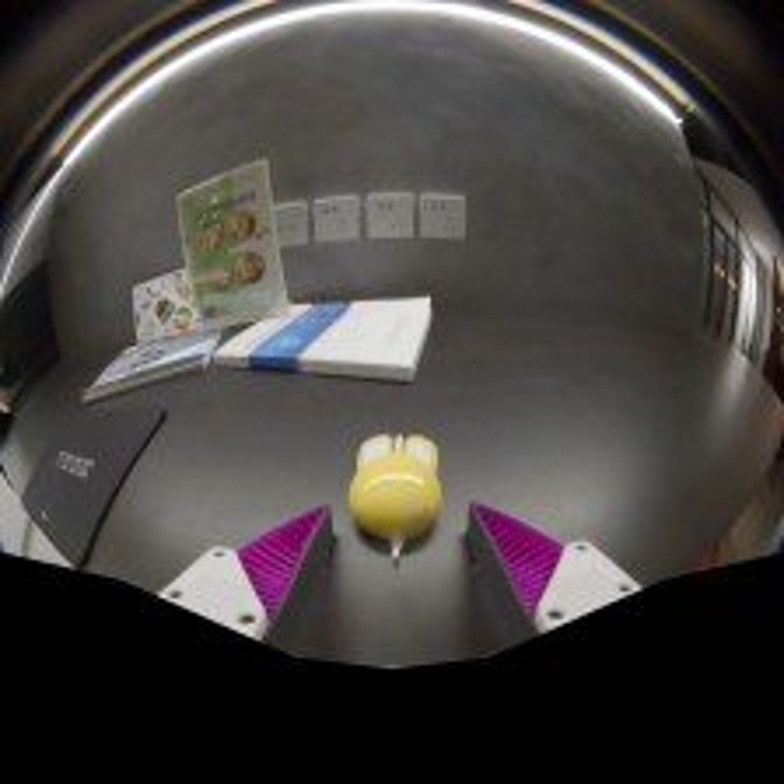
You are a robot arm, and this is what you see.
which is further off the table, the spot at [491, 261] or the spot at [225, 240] the spot at [225, 240]
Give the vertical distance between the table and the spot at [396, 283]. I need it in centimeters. 5.4 centimeters
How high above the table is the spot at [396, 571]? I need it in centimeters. 0.0 centimeters
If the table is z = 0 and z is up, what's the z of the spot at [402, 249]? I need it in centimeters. 12.3 centimeters
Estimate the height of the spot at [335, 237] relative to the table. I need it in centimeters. 15.5 centimeters
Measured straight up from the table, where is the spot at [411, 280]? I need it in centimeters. 6.0 centimeters
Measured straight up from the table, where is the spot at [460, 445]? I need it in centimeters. 0.0 centimeters
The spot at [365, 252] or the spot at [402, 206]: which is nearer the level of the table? the spot at [365, 252]
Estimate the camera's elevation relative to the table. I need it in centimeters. 17.9 centimeters
